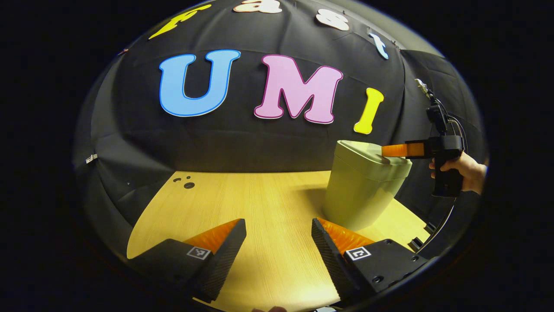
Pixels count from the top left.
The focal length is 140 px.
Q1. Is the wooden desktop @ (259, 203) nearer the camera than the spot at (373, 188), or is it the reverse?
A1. spot at (373, 188)

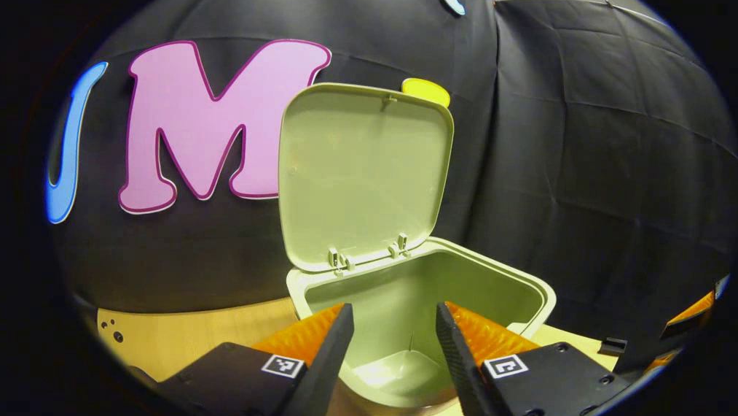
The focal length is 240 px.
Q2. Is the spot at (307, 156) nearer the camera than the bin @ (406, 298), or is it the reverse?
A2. spot at (307, 156)

